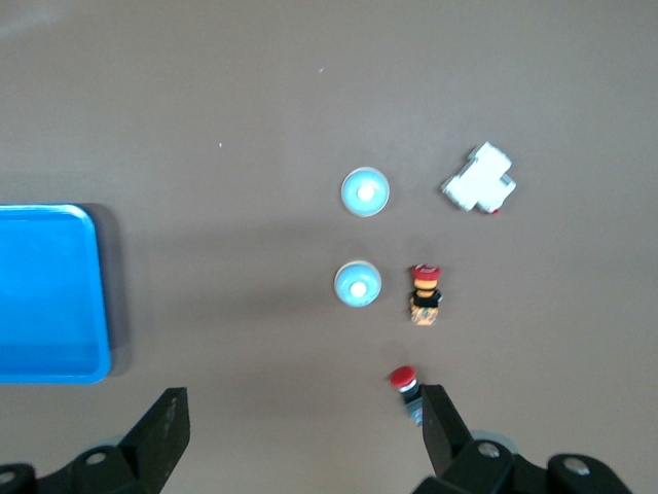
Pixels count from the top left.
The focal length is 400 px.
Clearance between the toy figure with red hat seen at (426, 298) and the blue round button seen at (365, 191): 8.9 cm
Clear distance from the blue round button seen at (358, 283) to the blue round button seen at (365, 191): 5.8 cm
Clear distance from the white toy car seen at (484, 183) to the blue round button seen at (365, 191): 6.4 cm
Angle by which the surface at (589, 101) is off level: 0 degrees
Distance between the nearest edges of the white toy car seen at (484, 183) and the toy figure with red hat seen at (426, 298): 8.2 cm
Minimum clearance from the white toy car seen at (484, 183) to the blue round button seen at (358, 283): 13.0 cm
